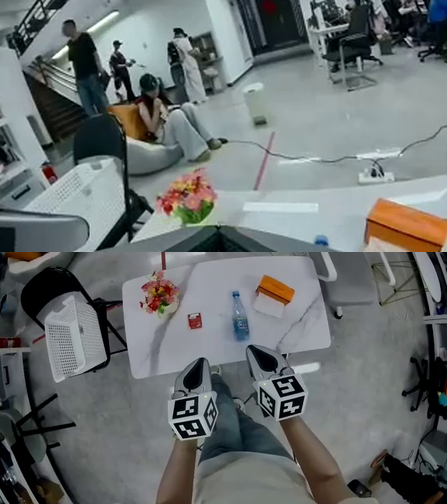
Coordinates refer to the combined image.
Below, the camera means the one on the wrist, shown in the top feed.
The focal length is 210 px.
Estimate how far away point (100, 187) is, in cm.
68.6
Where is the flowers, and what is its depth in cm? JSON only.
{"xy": [187, 197], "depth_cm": 45.5}
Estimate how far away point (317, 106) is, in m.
2.171
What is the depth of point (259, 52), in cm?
576.7
